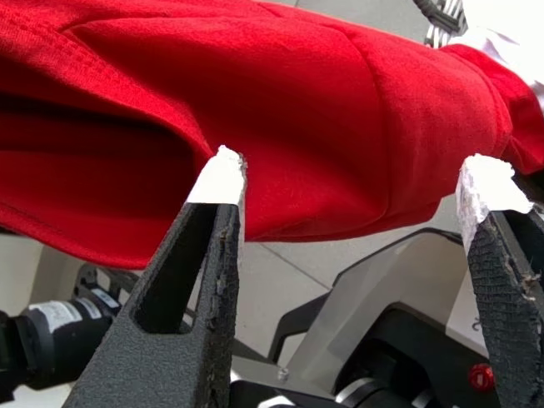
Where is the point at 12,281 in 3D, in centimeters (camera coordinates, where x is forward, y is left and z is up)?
(161.5, 74.3, -22.3)

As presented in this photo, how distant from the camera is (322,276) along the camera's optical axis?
1027mm

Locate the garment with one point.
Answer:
(107,72)

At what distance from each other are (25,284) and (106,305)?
1184 mm

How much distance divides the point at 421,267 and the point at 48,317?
395mm

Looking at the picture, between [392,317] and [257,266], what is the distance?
0.547m

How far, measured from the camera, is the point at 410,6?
90.7cm

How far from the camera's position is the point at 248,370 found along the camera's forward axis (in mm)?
488

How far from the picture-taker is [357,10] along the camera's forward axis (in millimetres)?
981

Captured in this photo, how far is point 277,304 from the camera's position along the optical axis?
110.1 centimetres

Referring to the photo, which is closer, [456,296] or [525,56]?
[525,56]

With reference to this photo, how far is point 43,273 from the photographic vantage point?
1.659 metres

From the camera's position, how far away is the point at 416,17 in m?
0.897

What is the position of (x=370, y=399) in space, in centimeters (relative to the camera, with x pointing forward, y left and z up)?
(51.7, -9.5, -18.6)

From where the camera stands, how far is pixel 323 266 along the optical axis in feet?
3.375

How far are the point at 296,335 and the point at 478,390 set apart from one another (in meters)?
0.280
